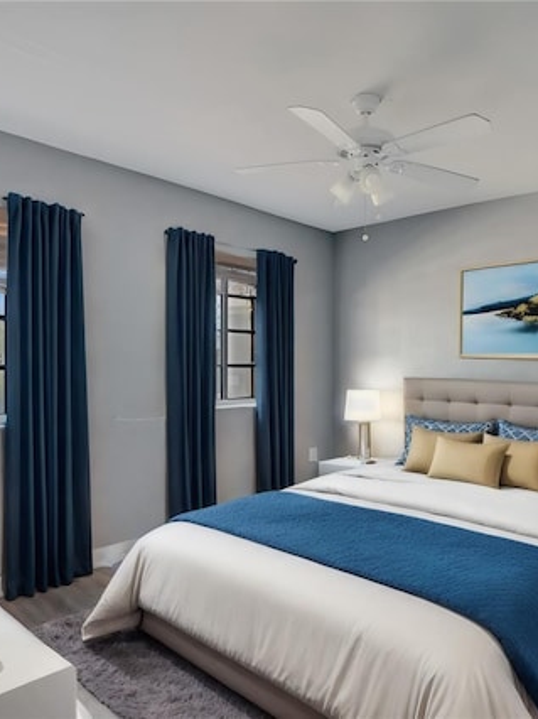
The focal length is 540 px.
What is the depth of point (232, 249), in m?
4.434
